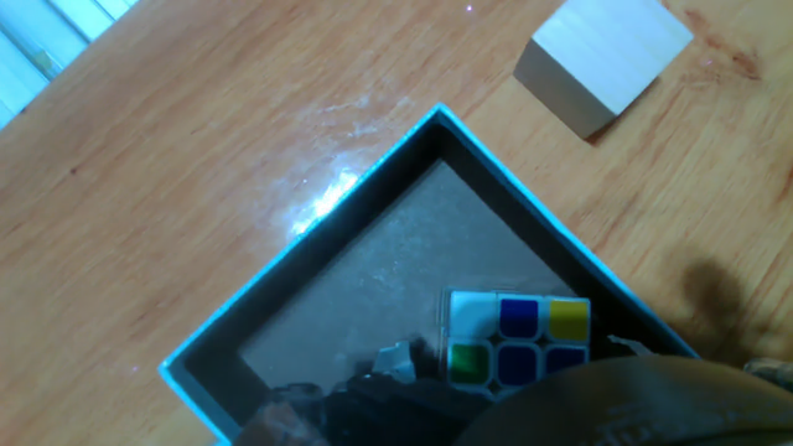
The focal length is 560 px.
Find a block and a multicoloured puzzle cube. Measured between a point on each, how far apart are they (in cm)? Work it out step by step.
Block: pixel (472, 305), depth ~ 22.1 cm
Multicoloured puzzle cube: pixel (516, 335), depth ~ 22.0 cm
Gap in the image plane ~ 2.0 cm
Depth gap = 22.1 - 22.0 = 0.1 cm
Straight-line distance = sqrt(gap in the image plane**2 + depth gap**2) = sqrt(2.0**2 + 0.1**2) = 2.0 cm
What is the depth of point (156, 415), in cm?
27.6
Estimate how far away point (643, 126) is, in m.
0.28
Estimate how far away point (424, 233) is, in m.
0.28
